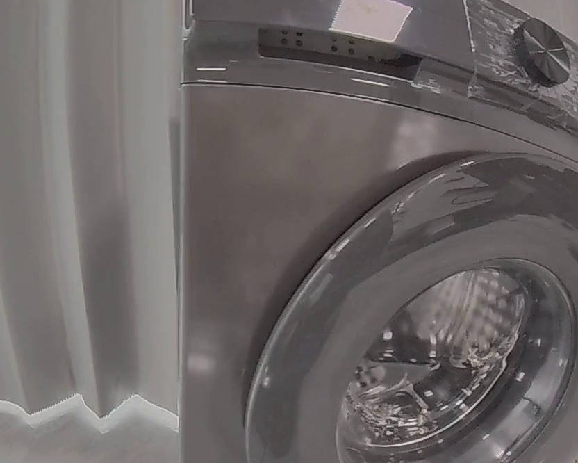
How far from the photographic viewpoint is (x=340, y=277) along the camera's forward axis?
26.4 cm

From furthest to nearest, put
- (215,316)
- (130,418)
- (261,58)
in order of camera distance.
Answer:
(130,418)
(215,316)
(261,58)

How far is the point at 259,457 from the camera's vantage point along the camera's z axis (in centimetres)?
28.2

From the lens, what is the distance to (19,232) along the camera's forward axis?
67.5 cm

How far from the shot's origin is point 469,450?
426 millimetres

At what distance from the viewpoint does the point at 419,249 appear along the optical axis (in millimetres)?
284

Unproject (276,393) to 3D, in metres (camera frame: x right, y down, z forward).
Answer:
(-0.006, 0.126, 0.271)

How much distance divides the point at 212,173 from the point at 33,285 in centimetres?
70.9

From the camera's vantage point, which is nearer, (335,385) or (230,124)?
(230,124)

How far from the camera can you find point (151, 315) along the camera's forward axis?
0.80m

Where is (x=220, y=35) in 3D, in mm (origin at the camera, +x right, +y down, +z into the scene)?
(-39, -136, 244)

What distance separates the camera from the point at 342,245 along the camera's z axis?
259 millimetres

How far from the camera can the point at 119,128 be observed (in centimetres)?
73.8

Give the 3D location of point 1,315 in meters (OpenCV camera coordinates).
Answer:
(-0.673, 0.165, 0.666)

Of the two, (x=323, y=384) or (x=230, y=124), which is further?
(x=323, y=384)

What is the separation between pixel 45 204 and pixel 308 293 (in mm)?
718

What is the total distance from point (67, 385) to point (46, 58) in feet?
2.69

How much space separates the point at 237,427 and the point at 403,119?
0.981ft

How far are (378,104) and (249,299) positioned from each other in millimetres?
178

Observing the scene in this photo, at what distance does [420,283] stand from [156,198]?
0.60 metres

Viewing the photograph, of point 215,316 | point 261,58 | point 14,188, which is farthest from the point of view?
point 14,188

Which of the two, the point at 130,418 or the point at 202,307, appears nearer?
the point at 202,307

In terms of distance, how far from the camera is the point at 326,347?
27.9 cm
